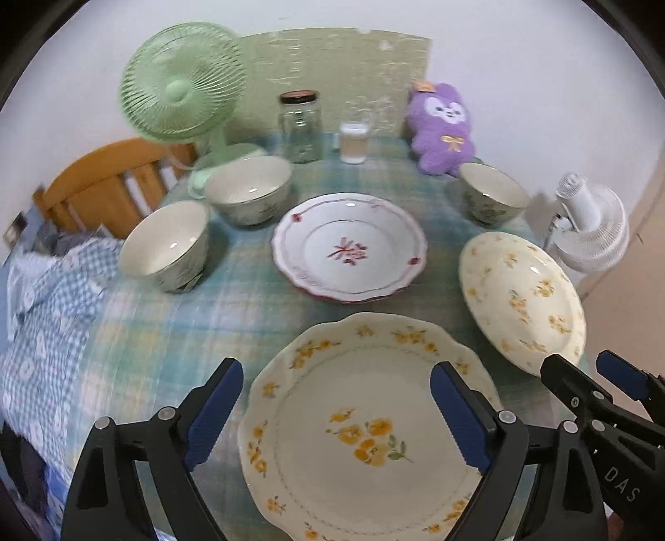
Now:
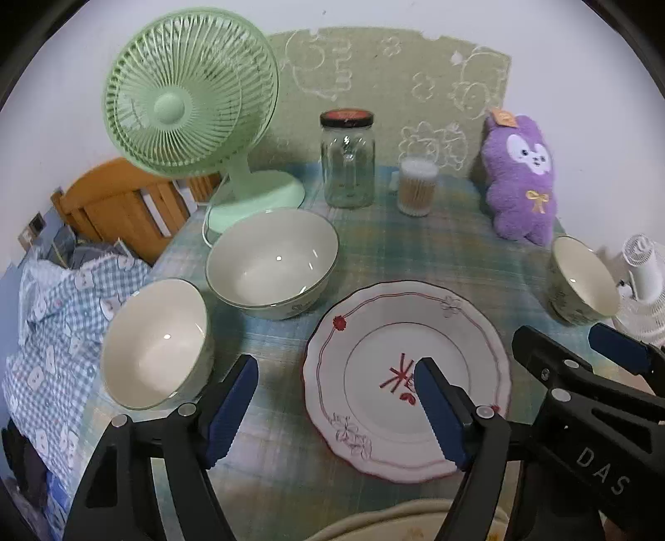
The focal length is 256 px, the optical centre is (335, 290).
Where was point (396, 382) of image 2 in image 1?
[340, 253]
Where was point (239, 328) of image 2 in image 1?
[225, 237]
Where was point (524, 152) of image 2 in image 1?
[439, 108]
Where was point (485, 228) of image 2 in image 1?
[412, 168]
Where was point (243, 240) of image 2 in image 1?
[227, 178]
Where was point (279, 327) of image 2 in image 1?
[253, 234]
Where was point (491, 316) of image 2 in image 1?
[413, 218]
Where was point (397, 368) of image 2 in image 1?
[340, 245]
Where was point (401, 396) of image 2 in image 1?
[344, 261]
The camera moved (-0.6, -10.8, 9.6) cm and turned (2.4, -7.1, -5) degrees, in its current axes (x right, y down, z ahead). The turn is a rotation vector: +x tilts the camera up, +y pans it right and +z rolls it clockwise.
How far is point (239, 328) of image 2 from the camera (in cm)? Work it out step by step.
Match in image 1: (225, 237)
Lens distortion: too large to triangulate
Depth ~ 25.3 cm
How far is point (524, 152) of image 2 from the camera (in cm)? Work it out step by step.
Match in image 1: (439, 108)
Lens distortion: too large to triangulate
Depth ~ 26.0 cm
